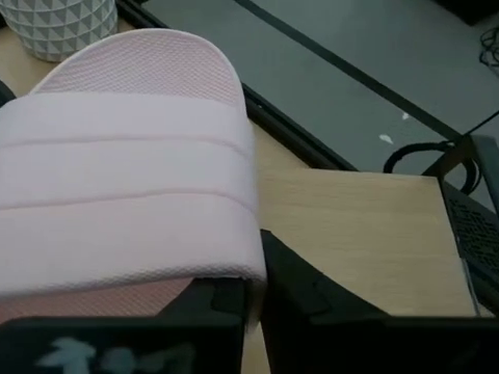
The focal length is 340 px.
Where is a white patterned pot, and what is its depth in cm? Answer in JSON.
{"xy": [57, 26], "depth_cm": 37.0}
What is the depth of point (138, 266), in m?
0.08
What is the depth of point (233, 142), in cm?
10.9
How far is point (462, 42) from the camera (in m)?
1.74
